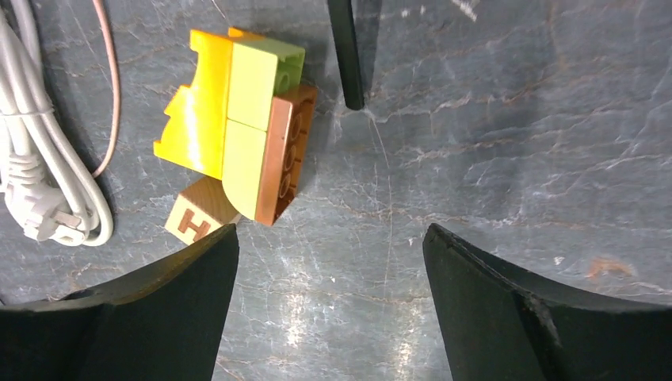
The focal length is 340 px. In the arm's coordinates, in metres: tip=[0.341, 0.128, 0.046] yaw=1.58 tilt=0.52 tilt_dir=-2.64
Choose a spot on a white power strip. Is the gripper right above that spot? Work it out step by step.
White power strip: pixel (55, 200)
Where the gripper would land: (350, 192)
Offset right in the image ≈ -0.185 m
Offset up in the image ≈ -0.017 m
Image right, in the arm's axes = (cos(yaw), sin(yaw)) = (cos(1.58), sin(1.58)) = (-0.009, 1.000)
Image up, in the arm's axes = (-sin(yaw), cos(yaw)) = (-1.000, -0.009)
Move = offset right × image right + offset up × image up = -0.185 × (-0.009, 1.000) + (-0.017) × (-1.000, -0.009) = (0.019, -0.185) m
Goal = tip + move = (0.341, 0.128) + (0.019, -0.185) = (0.360, -0.057) m
Length of the move = √(0.019² + (-0.185)²) = 0.186 m
Lined up (within 0.02 m)? 0.186 ≥ 0.02, so no
